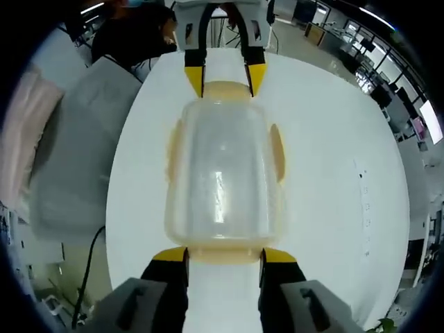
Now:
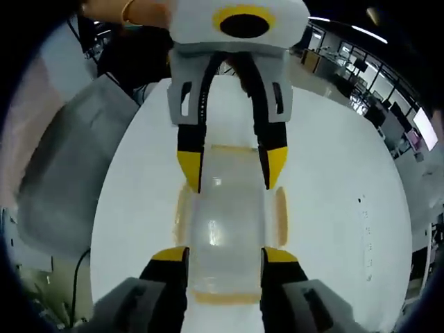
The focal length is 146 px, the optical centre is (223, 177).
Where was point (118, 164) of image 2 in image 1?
[126, 141]
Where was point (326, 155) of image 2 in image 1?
[329, 127]
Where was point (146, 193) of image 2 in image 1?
[158, 165]
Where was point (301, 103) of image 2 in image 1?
[304, 75]
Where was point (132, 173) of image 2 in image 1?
[142, 147]
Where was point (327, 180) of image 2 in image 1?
[330, 151]
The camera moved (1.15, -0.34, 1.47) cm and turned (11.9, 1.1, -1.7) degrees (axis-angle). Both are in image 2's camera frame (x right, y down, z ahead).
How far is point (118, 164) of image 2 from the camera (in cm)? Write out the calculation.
Same point in image 1: (126, 141)
Lens distortion: too large to triangulate
Depth: about 25.3 cm
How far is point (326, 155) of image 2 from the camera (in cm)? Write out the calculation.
Same point in image 1: (329, 127)
Lens distortion: too large to triangulate
Depth: about 29.9 cm
